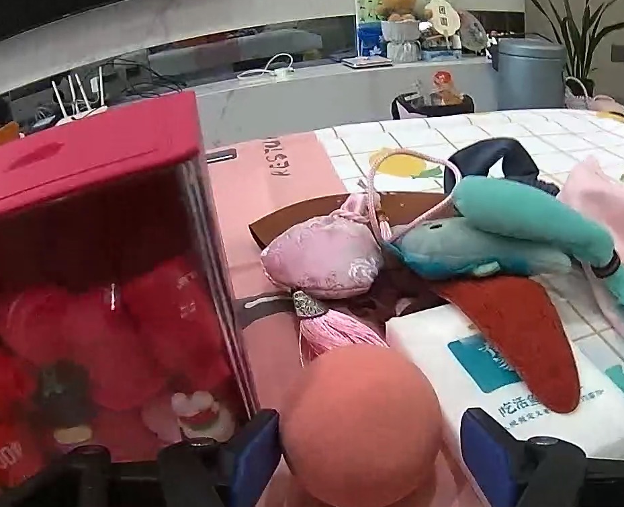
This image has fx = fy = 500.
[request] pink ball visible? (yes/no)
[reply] yes
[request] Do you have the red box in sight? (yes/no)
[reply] yes
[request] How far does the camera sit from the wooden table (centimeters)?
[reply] I can't see the wooden table here.
